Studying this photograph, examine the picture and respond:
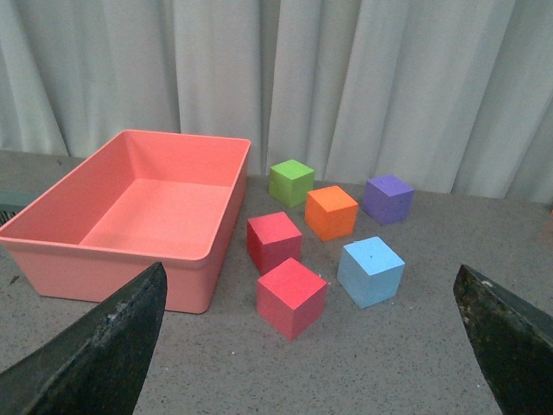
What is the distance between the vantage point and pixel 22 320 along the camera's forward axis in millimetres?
406

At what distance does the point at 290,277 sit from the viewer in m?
0.408

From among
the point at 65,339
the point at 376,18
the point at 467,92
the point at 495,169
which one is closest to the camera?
the point at 65,339

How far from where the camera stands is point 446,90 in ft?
2.011

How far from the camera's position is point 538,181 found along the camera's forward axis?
709 millimetres

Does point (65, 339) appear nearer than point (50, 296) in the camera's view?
Yes

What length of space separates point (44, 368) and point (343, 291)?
1.445ft

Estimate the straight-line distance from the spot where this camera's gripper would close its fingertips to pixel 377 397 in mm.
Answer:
317

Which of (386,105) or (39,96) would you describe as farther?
(39,96)

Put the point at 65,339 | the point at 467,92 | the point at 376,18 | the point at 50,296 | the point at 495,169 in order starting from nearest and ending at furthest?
the point at 65,339, the point at 50,296, the point at 376,18, the point at 467,92, the point at 495,169

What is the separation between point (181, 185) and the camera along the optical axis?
0.684m

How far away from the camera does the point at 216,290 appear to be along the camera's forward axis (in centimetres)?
46.1

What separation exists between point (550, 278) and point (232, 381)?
1.615 ft

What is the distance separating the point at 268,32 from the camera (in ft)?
2.035

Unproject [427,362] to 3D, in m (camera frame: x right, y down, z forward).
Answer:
(0.172, 0.170, 0.388)

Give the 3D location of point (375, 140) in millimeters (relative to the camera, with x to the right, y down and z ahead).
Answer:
(197, -143, 681)

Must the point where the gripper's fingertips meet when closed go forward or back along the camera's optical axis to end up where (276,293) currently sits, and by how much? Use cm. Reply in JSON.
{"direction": "forward", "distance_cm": 28.4}

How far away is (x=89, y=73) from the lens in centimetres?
68.1

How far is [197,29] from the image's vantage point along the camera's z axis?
60.7 cm

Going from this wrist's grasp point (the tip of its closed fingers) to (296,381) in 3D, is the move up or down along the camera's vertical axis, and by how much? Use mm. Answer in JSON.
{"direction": "down", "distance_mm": 159}

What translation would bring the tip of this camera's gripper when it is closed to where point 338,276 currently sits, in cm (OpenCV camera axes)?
(7.7, 7.1, 38.3)

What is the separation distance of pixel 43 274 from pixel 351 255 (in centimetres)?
37.4

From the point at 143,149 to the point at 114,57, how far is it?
0.580 feet

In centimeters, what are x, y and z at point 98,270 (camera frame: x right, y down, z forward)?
(-20.1, 6.5, 38.8)

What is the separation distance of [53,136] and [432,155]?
0.806 metres

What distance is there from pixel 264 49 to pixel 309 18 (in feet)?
0.326

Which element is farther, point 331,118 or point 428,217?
point 331,118
